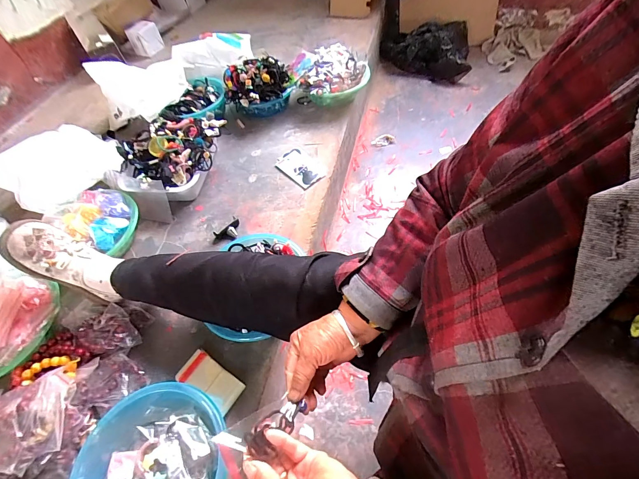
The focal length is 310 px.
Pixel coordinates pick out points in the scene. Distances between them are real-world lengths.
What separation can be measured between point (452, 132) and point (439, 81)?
1.248 feet

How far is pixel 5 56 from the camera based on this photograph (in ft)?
3.739

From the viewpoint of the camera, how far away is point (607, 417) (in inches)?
5.49

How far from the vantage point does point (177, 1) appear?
1.705 meters

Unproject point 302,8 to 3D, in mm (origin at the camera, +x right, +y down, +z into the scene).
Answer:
(-78, -1076, 1457)

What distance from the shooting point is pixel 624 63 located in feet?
0.520

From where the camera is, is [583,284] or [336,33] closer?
[583,284]

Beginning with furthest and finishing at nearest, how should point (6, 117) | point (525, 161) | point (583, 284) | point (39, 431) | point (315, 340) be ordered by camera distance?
1. point (6, 117)
2. point (39, 431)
3. point (315, 340)
4. point (525, 161)
5. point (583, 284)

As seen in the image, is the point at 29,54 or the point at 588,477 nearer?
the point at 588,477

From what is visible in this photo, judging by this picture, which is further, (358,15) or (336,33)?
(358,15)

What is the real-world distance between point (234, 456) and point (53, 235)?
1.676 feet

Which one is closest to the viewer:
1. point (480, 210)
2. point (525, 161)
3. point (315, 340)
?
point (525, 161)

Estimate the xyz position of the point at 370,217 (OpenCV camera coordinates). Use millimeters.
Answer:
(163, -69, 1000)

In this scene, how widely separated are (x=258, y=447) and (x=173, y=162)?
0.677 m

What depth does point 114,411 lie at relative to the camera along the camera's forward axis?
0.504 m

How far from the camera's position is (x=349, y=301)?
37.8 centimetres

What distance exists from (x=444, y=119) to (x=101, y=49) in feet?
4.758

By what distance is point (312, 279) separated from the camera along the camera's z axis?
45.3cm

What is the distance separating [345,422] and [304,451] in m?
0.409

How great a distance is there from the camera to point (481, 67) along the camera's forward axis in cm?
139.5

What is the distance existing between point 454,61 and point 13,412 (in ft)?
5.618

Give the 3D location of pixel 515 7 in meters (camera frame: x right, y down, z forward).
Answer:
(0.934, -1.109, 1.491)

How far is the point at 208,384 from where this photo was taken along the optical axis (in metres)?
0.572
